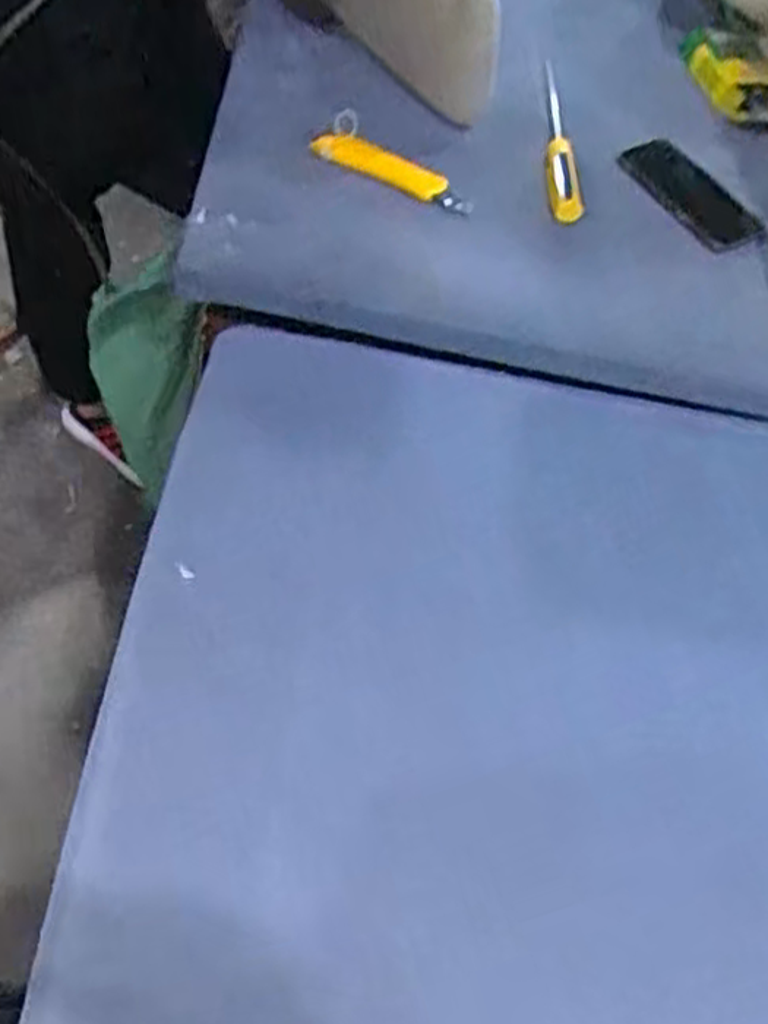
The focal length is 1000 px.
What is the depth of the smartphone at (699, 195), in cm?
103.3
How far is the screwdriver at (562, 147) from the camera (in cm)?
100.1
